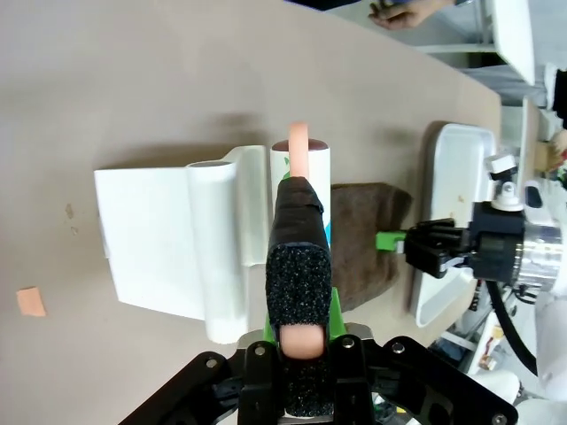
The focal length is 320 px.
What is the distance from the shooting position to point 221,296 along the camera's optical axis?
0.175m

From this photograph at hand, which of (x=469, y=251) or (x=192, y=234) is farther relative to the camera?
(x=469, y=251)

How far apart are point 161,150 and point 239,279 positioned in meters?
0.115

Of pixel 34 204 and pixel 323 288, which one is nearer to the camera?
pixel 323 288

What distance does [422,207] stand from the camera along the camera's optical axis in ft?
1.579

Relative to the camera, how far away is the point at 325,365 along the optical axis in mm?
103

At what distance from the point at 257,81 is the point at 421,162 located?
30.0cm

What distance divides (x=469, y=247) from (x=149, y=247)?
0.292 meters

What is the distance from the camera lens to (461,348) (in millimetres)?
1998

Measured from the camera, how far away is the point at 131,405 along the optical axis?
0.809 ft

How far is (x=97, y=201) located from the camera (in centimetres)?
19.7

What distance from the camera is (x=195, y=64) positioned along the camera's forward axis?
214 mm

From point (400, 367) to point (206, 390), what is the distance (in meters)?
0.064

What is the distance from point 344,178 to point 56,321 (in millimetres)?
312

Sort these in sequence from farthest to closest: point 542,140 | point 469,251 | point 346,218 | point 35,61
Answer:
1. point 542,140
2. point 346,218
3. point 469,251
4. point 35,61

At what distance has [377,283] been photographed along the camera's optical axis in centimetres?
43.4

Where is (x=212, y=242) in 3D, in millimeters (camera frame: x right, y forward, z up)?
(-41, 164, -7)

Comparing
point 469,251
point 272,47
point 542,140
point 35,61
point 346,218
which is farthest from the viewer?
point 542,140

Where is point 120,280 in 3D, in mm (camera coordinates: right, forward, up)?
(-126, 214, -38)

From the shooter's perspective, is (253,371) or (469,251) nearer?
(253,371)

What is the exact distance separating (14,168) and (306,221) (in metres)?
0.195

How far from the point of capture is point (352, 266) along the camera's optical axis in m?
0.382

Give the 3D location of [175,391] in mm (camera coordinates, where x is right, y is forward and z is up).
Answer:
(-36, 87, -51)
